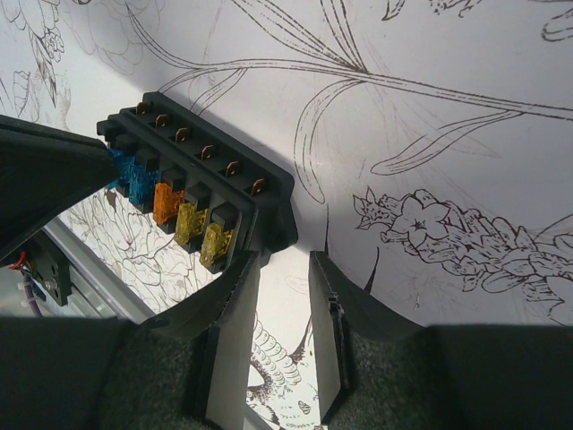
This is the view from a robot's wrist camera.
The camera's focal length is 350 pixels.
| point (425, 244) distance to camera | 12 cm |
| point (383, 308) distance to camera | 9 cm |
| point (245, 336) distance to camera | 11 cm |
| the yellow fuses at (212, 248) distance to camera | 14 cm |
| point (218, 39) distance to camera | 15 cm |
